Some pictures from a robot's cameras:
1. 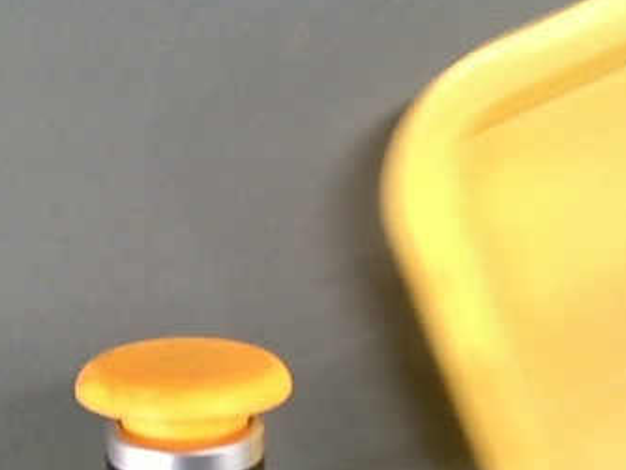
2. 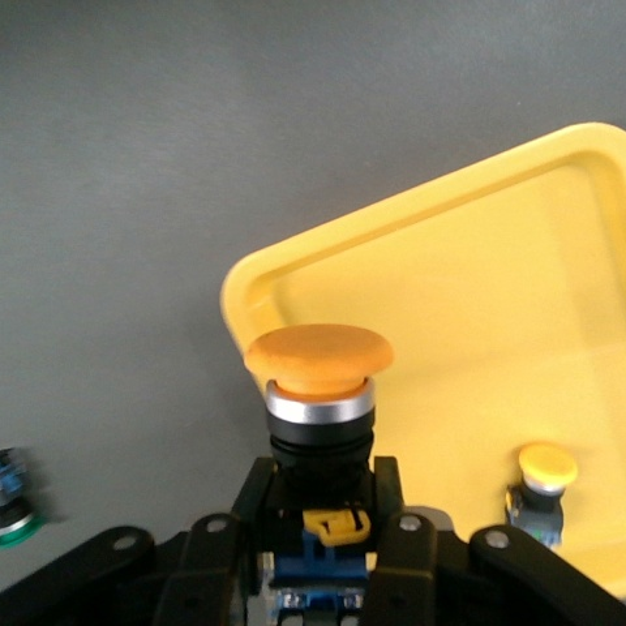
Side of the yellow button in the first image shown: left.
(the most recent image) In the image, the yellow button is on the right.
